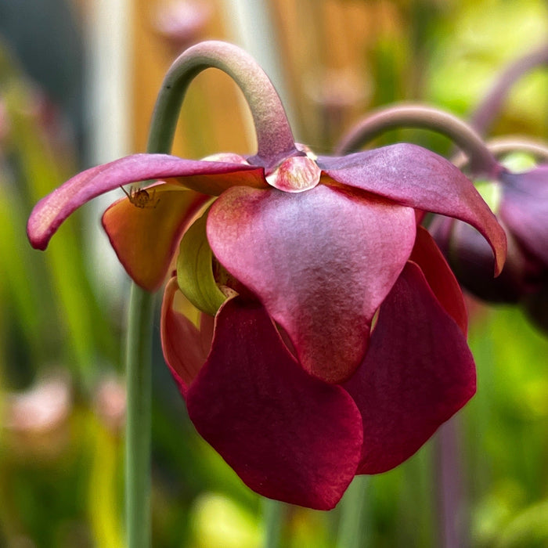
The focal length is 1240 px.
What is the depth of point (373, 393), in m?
0.152
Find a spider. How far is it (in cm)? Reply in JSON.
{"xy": [141, 197], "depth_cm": 16.2}
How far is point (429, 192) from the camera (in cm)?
14.7
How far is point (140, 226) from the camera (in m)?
0.167
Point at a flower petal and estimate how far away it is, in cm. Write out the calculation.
Location: (125, 175)
Opposite edges: (34, 208), (261, 168)
Size in pixels = √((261 − 34)² + (208 − 168)²) = 230 px
Real size ≈ 2.7 cm
Depth = focal length × real size ÷ size in pixels = 1240 × 2.7 ÷ 230 = 14.6 cm
